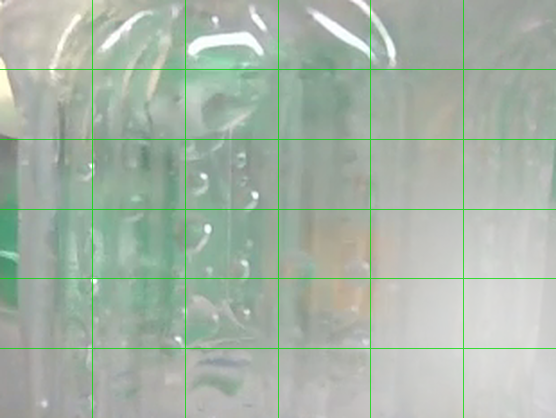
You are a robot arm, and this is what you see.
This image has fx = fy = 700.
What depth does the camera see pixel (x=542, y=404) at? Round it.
about 0.22m
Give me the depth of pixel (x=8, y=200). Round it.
about 0.27m
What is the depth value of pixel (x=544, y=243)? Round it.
about 0.24m
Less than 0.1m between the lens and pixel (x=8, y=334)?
no
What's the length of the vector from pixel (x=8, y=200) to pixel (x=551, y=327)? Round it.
about 0.20m
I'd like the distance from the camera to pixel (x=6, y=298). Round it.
about 0.27m
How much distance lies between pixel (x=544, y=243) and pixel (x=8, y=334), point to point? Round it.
about 0.19m
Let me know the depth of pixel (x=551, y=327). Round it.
about 0.23m
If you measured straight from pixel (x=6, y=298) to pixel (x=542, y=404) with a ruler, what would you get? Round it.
about 0.20m
